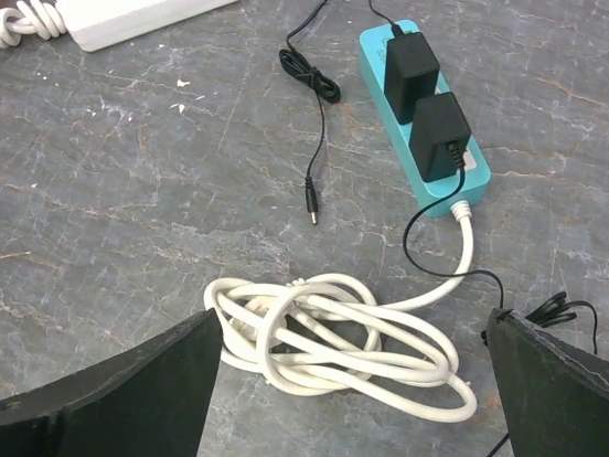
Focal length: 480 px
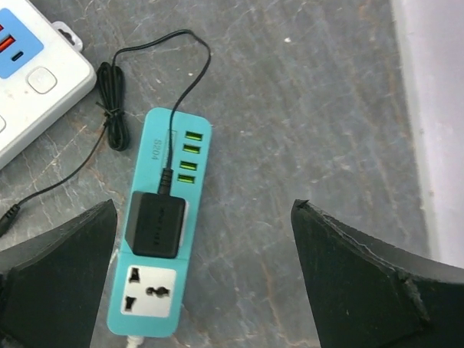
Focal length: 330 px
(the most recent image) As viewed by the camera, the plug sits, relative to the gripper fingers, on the left.
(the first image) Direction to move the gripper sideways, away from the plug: left.
